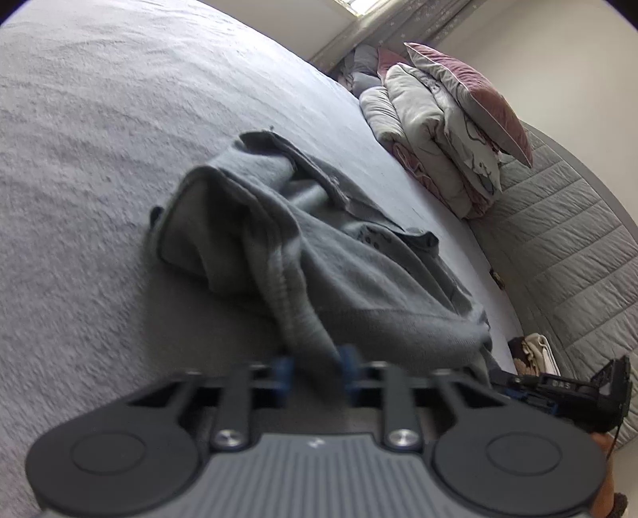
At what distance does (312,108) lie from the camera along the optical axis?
1.967 ft

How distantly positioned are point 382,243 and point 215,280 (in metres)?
0.244

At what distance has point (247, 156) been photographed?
0.248 metres

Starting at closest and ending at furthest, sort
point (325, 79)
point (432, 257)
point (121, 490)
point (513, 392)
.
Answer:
point (121, 490) → point (513, 392) → point (432, 257) → point (325, 79)

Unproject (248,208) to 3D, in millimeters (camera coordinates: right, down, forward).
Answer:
(-36, -38, 150)

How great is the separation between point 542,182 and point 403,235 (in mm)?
1075

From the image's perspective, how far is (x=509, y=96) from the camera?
1.261 metres

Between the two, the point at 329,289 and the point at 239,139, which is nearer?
the point at 329,289

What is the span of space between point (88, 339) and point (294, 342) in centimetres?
10.2

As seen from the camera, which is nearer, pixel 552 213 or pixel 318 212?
pixel 318 212

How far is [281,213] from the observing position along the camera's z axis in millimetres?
153

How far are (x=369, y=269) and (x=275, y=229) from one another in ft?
0.301

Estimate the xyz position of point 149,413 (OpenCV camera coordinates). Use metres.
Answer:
(-0.043, 0.034, 0.063)

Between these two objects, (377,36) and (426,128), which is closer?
(426,128)

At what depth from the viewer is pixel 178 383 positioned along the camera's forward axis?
3.26 inches

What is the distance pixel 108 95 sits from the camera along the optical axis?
0.185 m

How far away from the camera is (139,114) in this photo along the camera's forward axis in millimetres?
201

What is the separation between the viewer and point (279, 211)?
15.3 cm

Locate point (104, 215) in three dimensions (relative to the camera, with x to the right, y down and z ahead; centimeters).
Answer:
(-12.4, -3.9, 14.0)

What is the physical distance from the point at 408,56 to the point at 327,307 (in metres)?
2.515

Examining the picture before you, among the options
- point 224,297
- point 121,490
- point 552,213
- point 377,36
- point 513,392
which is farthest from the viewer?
point 377,36

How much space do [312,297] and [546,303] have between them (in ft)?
3.292

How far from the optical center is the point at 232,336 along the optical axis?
0.534 ft
